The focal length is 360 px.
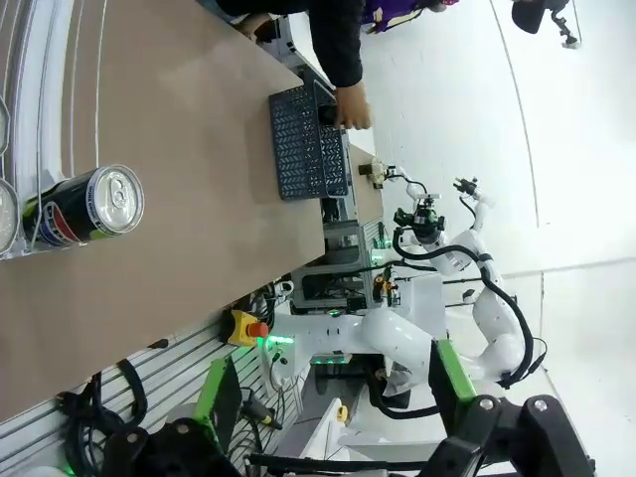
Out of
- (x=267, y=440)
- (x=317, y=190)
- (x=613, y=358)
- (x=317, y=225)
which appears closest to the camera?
(x=317, y=190)

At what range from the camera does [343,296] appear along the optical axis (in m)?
3.049

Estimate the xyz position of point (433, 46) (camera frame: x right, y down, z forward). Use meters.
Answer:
(1.240, -2.395, 3.493)

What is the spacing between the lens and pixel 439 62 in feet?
11.533

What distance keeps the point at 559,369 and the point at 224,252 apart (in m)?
4.272

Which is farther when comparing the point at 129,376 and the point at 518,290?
the point at 518,290

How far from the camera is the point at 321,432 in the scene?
43.00 inches

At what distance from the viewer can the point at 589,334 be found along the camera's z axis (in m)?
3.378

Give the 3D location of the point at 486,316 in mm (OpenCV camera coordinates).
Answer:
(464, 173, 954)

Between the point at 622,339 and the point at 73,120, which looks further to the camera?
the point at 622,339

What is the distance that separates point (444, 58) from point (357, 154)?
206.9 cm

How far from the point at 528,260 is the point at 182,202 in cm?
398.9

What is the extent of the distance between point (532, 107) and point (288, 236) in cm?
369.8

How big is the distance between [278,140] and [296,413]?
90.8cm

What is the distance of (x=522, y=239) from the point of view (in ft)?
11.841

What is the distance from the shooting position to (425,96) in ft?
11.970

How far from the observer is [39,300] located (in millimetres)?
286

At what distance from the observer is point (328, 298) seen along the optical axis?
122.22 inches

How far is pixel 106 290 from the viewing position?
37.9 centimetres

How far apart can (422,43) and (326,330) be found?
384.4cm

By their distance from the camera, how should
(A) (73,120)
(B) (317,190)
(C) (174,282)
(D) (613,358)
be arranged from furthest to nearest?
(D) (613,358)
(B) (317,190)
(C) (174,282)
(A) (73,120)

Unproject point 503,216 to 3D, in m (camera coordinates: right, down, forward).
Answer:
(1.976, -0.445, 3.638)

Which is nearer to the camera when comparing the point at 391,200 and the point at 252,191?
the point at 252,191
